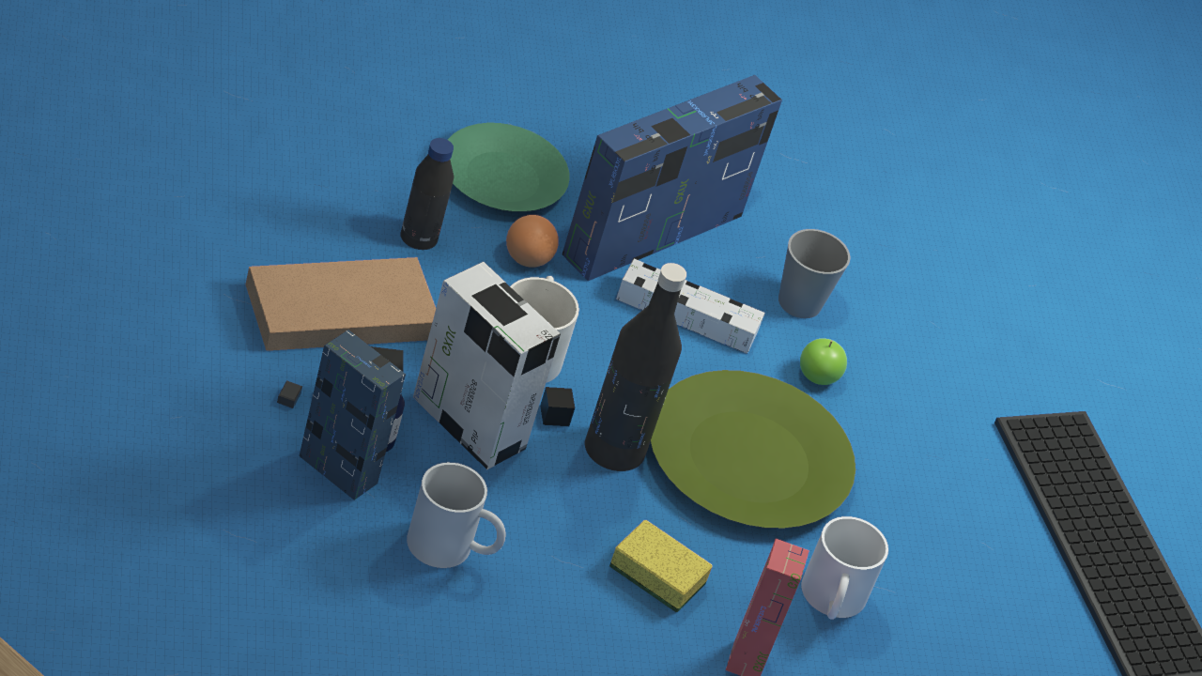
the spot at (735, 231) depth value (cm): 394
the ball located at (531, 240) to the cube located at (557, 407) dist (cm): 27
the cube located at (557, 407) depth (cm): 359
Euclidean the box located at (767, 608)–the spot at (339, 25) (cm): 118
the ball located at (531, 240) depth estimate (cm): 376
